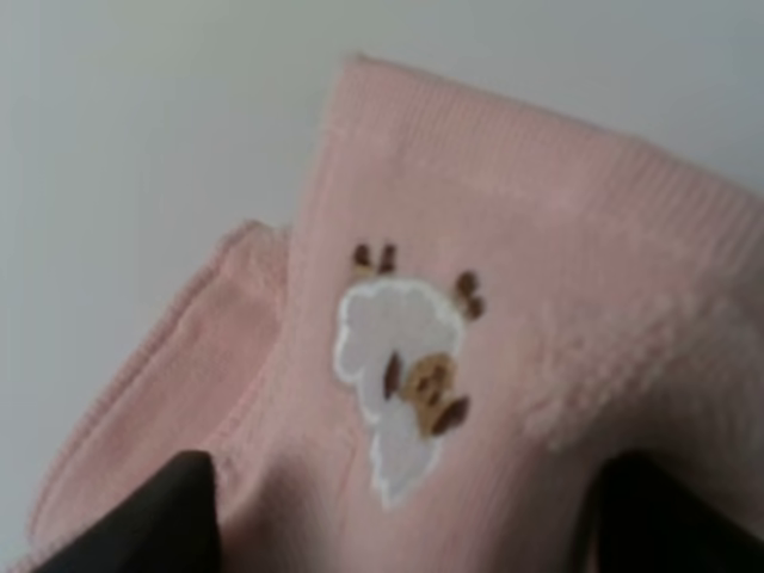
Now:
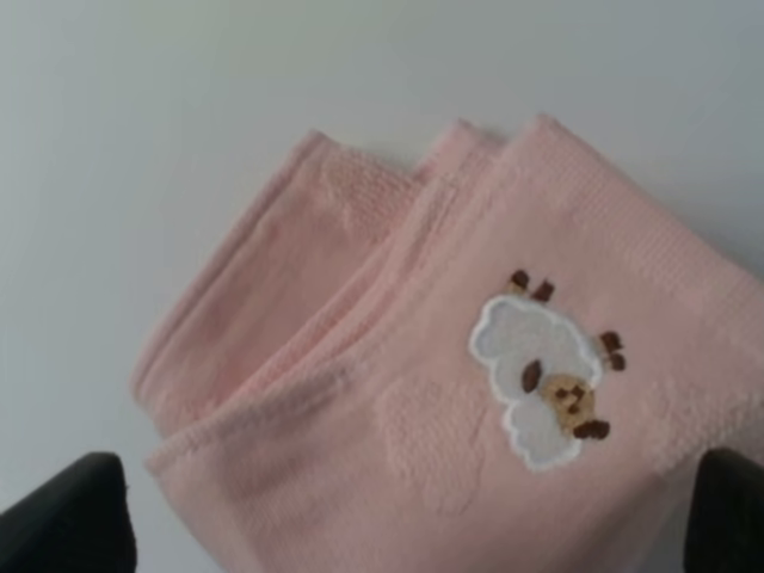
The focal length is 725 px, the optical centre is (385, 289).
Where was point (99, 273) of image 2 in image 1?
[20, 418]
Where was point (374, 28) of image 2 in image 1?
[287, 110]
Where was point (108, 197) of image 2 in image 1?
[24, 332]
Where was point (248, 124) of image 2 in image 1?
[165, 232]
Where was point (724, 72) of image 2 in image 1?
[681, 98]
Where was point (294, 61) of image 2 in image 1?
[206, 158]
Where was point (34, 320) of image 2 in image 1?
out of view
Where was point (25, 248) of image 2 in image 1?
out of view
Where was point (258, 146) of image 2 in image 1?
[177, 253]
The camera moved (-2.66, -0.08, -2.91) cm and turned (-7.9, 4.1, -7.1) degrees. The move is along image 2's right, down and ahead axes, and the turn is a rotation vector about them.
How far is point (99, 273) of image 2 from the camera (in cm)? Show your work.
Same point in image 1: (20, 418)
Lens distortion: small
With the camera's turn undone = (20, 418) rotated by (7.9, -4.1, 7.1) degrees = (-51, 270)
Parallax in x = -51 - 99 = -150 px
Pixels from centre = -51 - 385 = -436 px
Depth = (focal length · move right - pixels from centre · move ahead) / parallax = (725 · (-2.66) - (-436) · (-2.91)) / (-150) = (-1928.5 - 1268.76) / (-150) = -3197.26 / (-150) = 21.3 cm
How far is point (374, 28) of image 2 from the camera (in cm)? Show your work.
Same point in image 1: (287, 110)
Lens distortion: small
With the camera's turn undone = (287, 110) rotated by (7.9, -4.1, 7.1) degrees = (259, -18)
Parallax in x = 259 - 374 = -115 px
Pixels from centre = 259 - 385 = -126 px
Depth = (focal length · move right - pixels from centre · move ahead) / parallax = (725 · (-2.66) - (-126) · (-2.91)) / (-115) = (-1928.5 - 366.66) / (-115) = -2295.16 / (-115) = 20.0 cm
